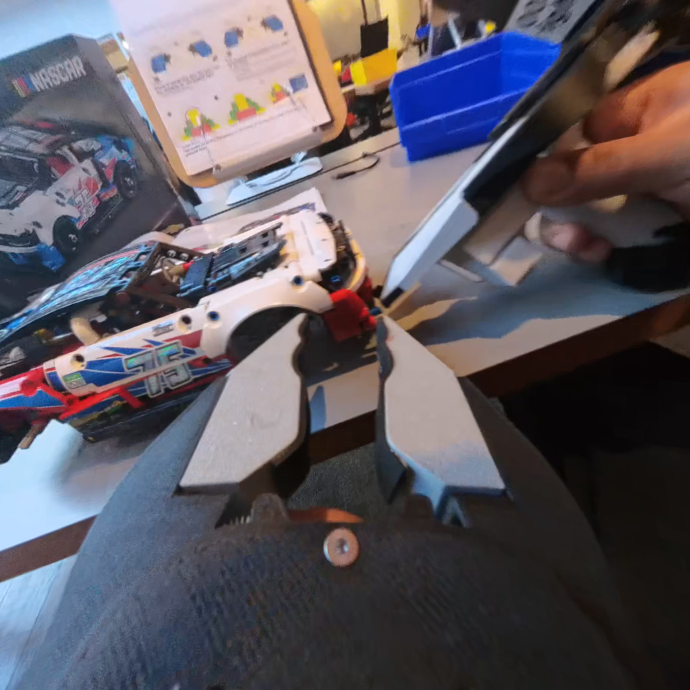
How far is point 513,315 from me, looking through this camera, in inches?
7.2 inches
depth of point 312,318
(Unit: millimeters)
166 millimeters
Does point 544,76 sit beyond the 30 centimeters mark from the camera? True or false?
False
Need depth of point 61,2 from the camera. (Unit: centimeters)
401.9 centimeters
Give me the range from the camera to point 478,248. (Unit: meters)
0.149 meters
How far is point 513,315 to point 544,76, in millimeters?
116 millimeters
